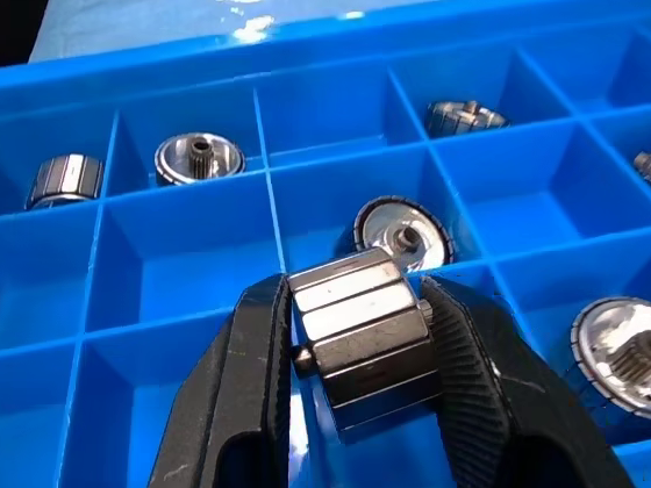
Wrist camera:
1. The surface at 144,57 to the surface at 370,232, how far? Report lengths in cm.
10.5 cm
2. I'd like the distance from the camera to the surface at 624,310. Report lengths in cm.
12.7 cm
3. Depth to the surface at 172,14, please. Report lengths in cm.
33.0 cm
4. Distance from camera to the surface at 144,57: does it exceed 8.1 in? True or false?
false
